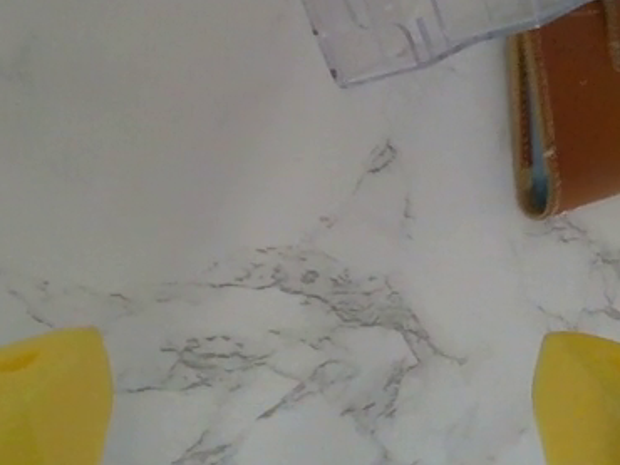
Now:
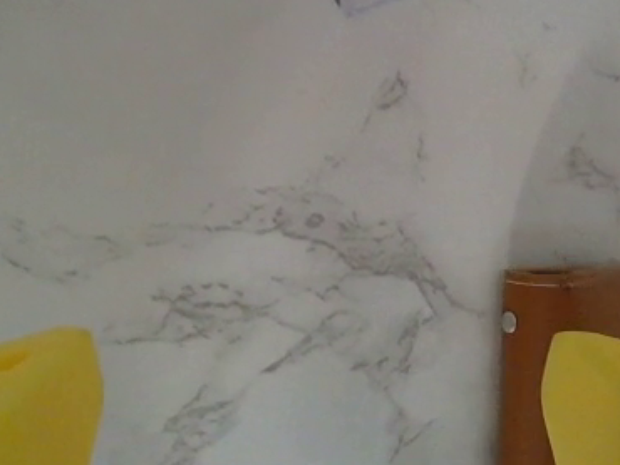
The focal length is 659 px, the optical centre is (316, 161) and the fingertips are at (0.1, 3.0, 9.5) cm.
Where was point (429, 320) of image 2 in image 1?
[414, 367]
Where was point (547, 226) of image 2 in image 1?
[523, 278]
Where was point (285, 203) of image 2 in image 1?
[283, 261]
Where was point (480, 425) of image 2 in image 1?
out of view
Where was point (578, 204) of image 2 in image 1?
[554, 257]
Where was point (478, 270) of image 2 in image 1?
[459, 320]
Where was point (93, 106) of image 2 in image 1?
[112, 176]
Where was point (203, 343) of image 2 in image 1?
[206, 391]
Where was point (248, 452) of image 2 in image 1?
out of view
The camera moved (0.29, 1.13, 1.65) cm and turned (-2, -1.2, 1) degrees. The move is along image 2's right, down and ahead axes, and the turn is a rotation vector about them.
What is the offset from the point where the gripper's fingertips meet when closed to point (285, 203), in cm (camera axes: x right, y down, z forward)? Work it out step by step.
Match in image 1: (283, 261)
Lens distortion: small
Corrected for the turn = (283, 261) rotated by (2, 1.2, -1) degrees = (298, 238)
Parallax in y = 238 − 203 = 35 px
Pixels from centre = 238 − 161 = 77 px
Depth = (focal length × move down − pixels from centre × move ahead) / parallax = (659 × 1.13 − 77 × 1.65) / 35 = (744.67 − 127.05) / 35 = 617.62 / 35 = 17.6 cm
Right of the camera = (x − centre x) × depth / focal length = (285 − 316) × 17.6 / 659 = -0.8 cm
Down from the camera = (y − centre y) × depth / focal length = (203 − 161) × 17.6 / 659 = 1.1 cm
From the fingertips = (right, down, depth) − fingertips = (-0.8, 1.1, 17.6) − (0.1, 3.0, 9.5) = (-0.9, -1.9, 8.1) cm
Would the fingertips close on that exact spot? no
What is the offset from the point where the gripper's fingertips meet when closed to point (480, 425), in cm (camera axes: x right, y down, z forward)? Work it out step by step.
Match in image 1: out of view, so can't triangulate
Depth ≈ 21.0 cm
Right of the camera = (x − centre x) × depth / focal length = (480 − 316) × 21.0 / 659 = 5.2 cm
Down from the camera = (y − centre y) × depth / focal length = (425 − 161) × 21.0 / 659 = 8.4 cm
From the fingertips = (right, down, depth) − fingertips = (5.2, 8.4, 21.0) − (0.1, 3.0, 9.5) = (5.1, 5.4, 11.5) cm
Would the fingertips close on that exact spot? no
